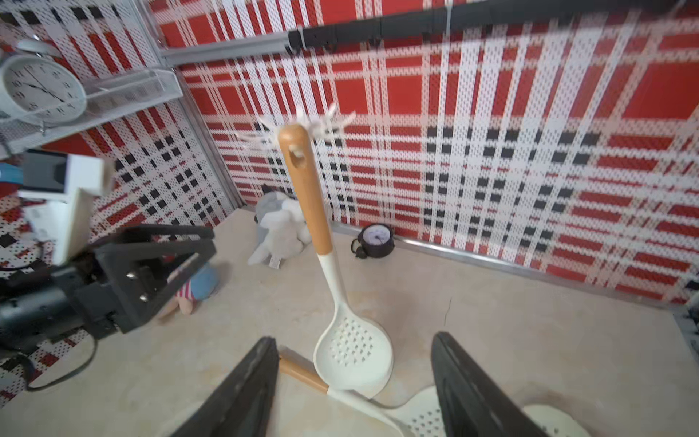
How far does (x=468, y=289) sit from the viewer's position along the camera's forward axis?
1.726 ft

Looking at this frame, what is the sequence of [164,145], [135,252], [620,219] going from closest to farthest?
[135,252]
[620,219]
[164,145]

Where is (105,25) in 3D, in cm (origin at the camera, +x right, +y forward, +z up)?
(-56.5, 55.8, 40.3)

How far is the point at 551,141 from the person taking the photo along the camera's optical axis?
0.42 m

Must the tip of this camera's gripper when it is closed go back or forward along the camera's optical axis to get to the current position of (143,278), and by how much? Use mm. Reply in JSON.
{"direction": "forward", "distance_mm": 116}

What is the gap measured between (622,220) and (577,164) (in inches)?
5.25

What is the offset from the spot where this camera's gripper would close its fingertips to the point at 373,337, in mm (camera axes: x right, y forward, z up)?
(30, 245, -108)

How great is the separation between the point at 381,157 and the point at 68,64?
2.292 feet

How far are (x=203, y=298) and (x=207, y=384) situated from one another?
0.637 feet

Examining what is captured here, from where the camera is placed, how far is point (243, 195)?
92.2cm

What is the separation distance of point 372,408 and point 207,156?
2.674 ft

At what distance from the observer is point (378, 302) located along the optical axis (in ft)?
1.75

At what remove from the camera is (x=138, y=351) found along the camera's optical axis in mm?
525

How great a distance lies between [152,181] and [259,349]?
81.7 cm

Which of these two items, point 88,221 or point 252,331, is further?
point 252,331

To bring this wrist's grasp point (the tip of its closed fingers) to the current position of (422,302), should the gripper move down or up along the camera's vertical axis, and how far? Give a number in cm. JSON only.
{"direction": "down", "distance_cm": 12.1}

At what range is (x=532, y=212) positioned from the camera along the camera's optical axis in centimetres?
50.9

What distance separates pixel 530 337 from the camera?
0.44 metres

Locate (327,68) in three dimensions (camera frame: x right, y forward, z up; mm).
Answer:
(-50, 506, 283)

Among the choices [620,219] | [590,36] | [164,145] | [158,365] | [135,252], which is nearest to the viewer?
[135,252]

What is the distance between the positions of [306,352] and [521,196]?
1.704ft

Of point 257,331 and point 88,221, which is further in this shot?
point 257,331

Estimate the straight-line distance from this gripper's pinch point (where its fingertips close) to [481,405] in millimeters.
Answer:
46

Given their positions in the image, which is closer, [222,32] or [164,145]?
[222,32]

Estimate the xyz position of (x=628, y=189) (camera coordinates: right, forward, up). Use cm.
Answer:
(46.3, 40.9, 4.0)

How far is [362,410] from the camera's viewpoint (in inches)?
15.50

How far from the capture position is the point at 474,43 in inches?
15.09
